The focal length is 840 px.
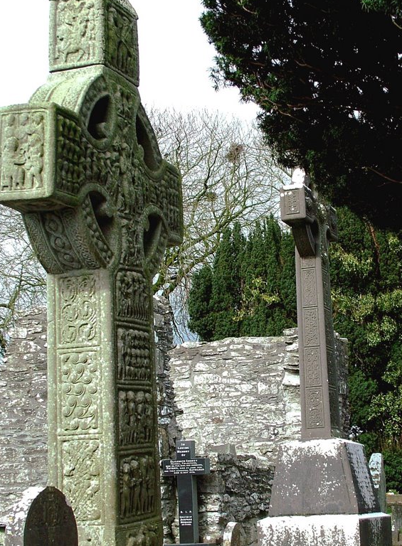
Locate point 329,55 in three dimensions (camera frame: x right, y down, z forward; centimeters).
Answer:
(131, -223, 864)

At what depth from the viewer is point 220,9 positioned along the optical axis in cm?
903

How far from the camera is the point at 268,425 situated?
1715 centimetres

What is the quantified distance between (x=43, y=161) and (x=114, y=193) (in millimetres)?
614

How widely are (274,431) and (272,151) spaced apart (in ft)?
21.9

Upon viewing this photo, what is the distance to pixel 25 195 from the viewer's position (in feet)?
13.3

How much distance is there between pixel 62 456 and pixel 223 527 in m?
8.85

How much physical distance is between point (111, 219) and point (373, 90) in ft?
16.2

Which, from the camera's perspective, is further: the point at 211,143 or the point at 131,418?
the point at 211,143

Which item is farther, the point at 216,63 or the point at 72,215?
the point at 216,63

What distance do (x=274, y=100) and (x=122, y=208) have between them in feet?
15.6

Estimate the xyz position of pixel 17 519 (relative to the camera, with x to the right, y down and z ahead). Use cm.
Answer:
(-67, 90, 305)

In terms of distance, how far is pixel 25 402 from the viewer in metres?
13.2

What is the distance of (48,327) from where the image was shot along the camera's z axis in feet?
14.6

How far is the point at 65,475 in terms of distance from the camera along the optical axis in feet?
13.9

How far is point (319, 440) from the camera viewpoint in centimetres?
596

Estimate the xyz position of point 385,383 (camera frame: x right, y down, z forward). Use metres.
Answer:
(4.84, 2.90, 21.79)

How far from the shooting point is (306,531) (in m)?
5.49

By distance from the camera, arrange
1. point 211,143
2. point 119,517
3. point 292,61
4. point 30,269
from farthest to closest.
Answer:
point 211,143
point 30,269
point 292,61
point 119,517

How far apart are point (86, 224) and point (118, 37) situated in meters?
1.17

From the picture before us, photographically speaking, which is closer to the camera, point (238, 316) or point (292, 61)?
point (292, 61)

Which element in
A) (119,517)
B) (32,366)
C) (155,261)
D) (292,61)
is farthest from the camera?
(32,366)

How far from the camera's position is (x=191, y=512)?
478 inches
